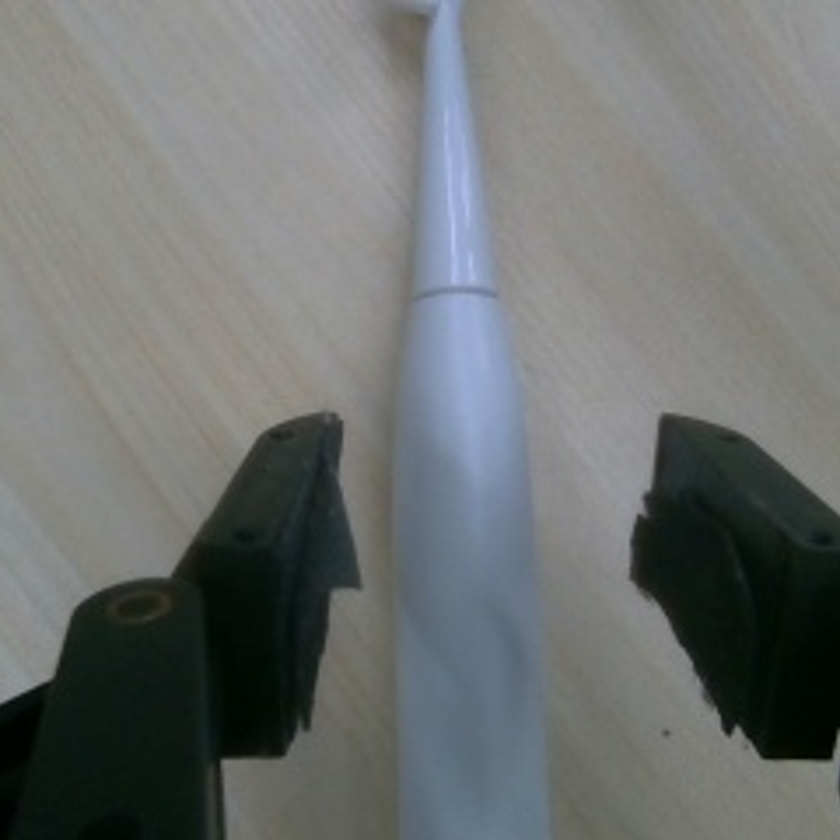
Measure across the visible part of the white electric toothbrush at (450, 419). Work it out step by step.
Real span: about 2.2 cm
Endpoints: (397, 421), (523, 418)
Apparent span = sqrt((523 - 397)^2 + (421 - 418)^2) = 126 px
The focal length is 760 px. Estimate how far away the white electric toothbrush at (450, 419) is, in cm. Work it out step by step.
Distance from the camera = focal length * real span / apparent span = 760 * 2.2 / 126 = 13.3 cm
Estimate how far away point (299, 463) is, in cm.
8.8
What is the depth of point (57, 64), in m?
0.152
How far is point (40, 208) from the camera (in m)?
0.149
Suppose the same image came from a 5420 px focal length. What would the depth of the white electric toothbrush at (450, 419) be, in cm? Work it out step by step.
Distance from the camera = focal length * real span / apparent span = 5420 * 2.2 / 126 = 94.6 cm
